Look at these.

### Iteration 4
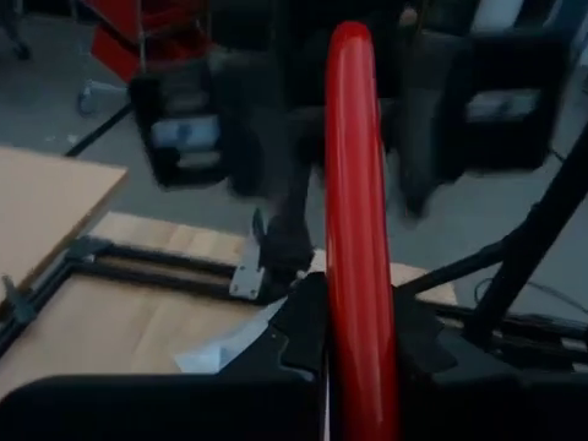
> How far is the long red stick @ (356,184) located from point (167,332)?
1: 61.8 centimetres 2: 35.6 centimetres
1
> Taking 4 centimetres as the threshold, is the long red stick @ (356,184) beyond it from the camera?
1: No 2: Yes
2

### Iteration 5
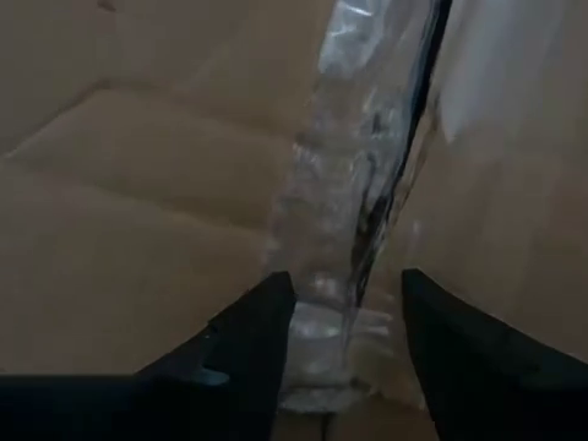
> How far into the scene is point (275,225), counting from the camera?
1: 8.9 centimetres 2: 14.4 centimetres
2
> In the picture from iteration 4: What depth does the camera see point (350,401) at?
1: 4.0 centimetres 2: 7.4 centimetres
2
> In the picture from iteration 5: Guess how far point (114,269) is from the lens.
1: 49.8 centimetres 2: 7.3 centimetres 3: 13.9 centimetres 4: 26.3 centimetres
3
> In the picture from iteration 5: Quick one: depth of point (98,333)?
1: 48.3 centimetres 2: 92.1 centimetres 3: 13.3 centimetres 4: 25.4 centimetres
3
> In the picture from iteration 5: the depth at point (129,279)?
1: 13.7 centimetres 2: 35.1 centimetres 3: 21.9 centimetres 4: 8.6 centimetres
1
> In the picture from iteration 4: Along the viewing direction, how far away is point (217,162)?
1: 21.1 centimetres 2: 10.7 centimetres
1
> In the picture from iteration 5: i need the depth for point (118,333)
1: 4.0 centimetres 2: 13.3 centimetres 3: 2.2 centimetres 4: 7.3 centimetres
2
